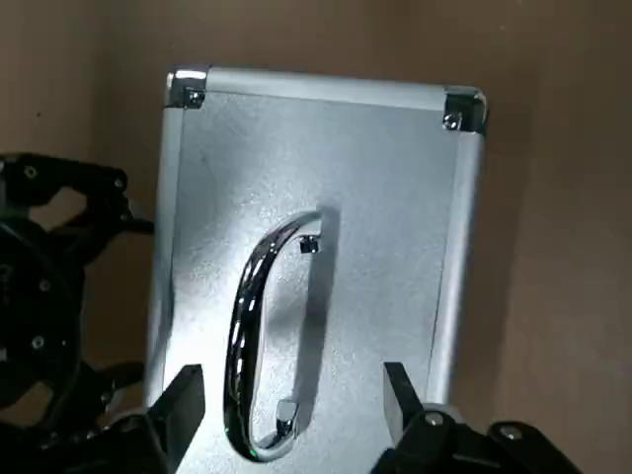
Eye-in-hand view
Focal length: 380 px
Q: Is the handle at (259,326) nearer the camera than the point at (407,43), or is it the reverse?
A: the handle at (259,326)
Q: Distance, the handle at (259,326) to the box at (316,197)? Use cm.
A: 6.8 cm
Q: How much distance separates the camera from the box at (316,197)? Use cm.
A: 19.0 cm
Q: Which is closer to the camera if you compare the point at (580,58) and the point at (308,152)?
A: the point at (308,152)
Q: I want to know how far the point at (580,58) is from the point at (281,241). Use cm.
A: 31.4 cm
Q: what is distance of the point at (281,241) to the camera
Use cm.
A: 17.7 cm
